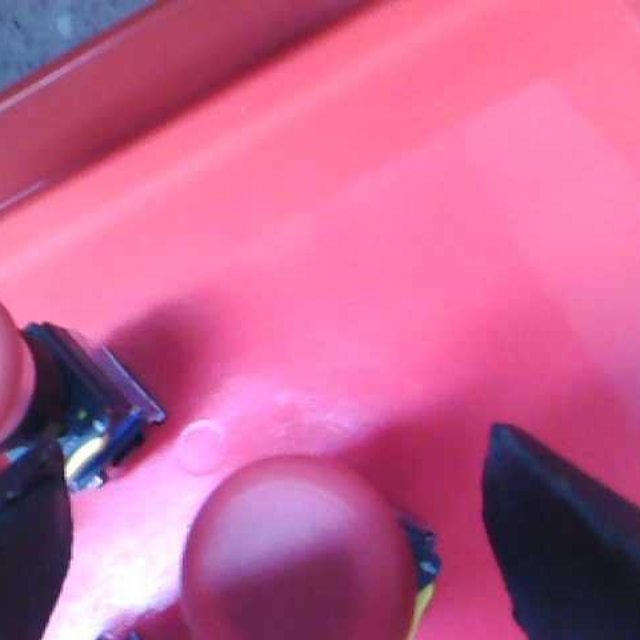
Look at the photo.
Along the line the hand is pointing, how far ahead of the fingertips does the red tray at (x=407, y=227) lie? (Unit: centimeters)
Around 9.0 cm.

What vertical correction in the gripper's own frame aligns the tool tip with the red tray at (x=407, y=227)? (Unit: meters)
Up: 0.025 m.

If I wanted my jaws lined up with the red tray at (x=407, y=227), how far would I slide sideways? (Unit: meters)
Right: 0.037 m.

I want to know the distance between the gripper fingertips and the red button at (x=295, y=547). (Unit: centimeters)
Around 1.6 cm.

